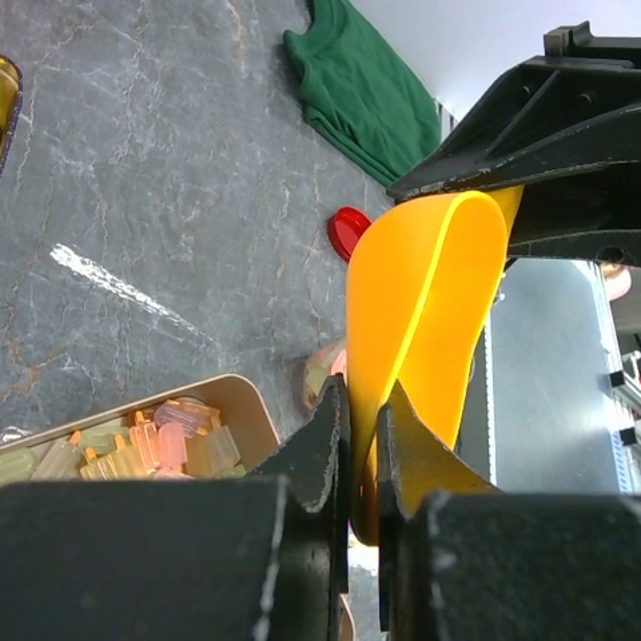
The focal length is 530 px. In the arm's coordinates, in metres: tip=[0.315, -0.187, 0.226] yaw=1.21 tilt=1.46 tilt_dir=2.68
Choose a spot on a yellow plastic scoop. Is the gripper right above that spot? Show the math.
Yellow plastic scoop: at (428, 263)
Going straight down, the gripper lands at: (106, 506)
Error right in the image ≈ -0.004 m
Error up in the image ≈ 0.025 m
Image right, in the arm's axes = (cos(yaw), sin(yaw)) = (cos(1.21), sin(1.21)) = (0.353, 0.936)
Image up, in the arm's axes = (-sin(yaw), cos(yaw)) = (-0.936, 0.353)
Move = error right × image right + error up × image up = -0.004 × (0.353, 0.936) + 0.025 × (-0.936, 0.353) = (-0.025, 0.005) m
New position = tip + move = (0.315, -0.187) + (-0.025, 0.005) = (0.290, -0.182) m
Length of the move = √((-0.025)² + 0.005²) = 0.025 m
Lined up (within 0.02 m)? 0.025 ≥ 0.02, so no
